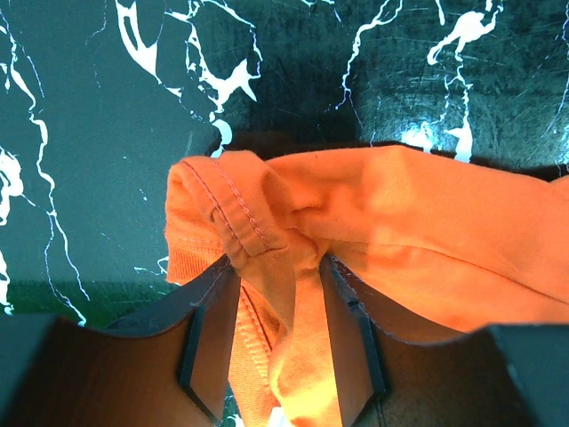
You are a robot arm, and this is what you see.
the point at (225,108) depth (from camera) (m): 0.133
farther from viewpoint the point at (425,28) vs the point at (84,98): point at (84,98)
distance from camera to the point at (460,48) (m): 0.116
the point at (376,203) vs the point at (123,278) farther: point at (123,278)
